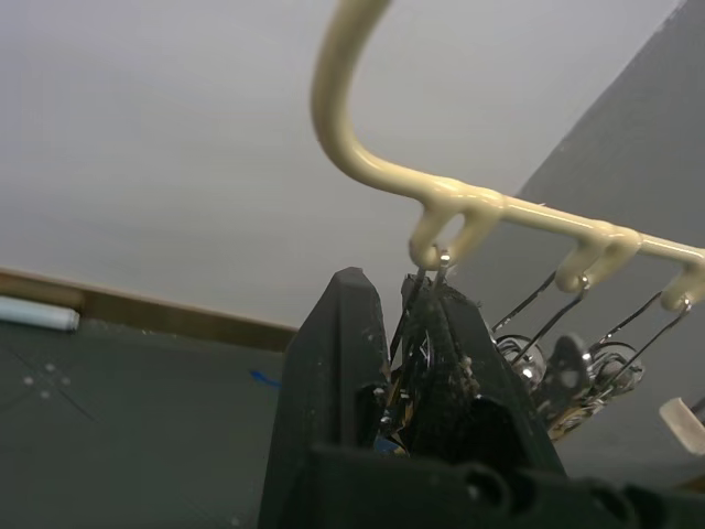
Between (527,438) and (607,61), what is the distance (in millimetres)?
905

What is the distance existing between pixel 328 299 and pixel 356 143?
0.122 feet

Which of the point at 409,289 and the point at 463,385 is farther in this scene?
the point at 409,289

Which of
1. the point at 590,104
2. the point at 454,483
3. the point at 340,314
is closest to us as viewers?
the point at 454,483

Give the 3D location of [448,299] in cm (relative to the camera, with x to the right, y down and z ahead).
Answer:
(1.9, 0.7, 8.6)

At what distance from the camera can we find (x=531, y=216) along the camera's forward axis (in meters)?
0.108

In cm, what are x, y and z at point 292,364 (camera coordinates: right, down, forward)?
(-1.0, 1.6, 7.2)

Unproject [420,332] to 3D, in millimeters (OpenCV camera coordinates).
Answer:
(13, 13, 83)

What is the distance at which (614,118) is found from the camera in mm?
784

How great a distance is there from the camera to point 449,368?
0.070m

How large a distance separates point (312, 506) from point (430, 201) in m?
0.070

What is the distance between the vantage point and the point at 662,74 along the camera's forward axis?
0.726m

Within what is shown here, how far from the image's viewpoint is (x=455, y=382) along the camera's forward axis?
0.068 metres

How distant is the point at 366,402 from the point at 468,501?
0.070 ft

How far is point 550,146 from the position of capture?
0.854 m

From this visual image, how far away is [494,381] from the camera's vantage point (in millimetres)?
67

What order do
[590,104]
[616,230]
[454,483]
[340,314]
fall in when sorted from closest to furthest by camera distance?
[454,483] < [340,314] < [616,230] < [590,104]

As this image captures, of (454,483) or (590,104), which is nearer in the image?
(454,483)

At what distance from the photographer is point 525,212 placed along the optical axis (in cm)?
10.7

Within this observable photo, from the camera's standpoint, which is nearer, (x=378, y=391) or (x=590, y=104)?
(x=378, y=391)

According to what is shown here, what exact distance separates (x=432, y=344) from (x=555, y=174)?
2.939 ft

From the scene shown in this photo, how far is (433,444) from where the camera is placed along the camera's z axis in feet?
0.235
